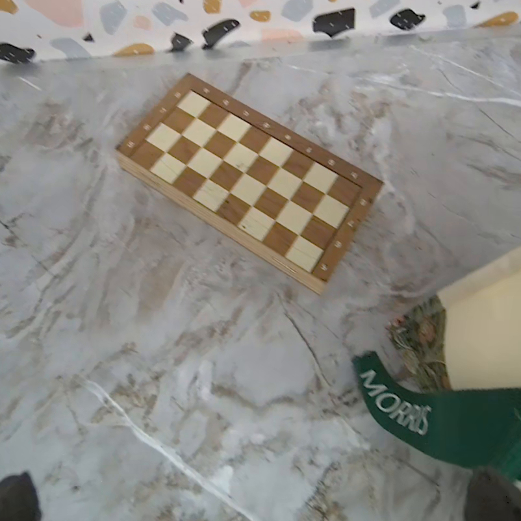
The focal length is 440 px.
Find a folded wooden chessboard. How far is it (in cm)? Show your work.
Pixel: (249, 178)
Endpoints: (149, 111), (352, 239)
Apparent size = √((352 − 149)² + (239 − 111)²) = 240 px
Real size ≈ 23.3 cm
Depth = focal length × real size / apparent size = 440 × 23.3 / 240 = 42.7 cm
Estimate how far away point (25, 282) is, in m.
0.392
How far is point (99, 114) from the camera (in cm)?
47.6
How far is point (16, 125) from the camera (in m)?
0.466
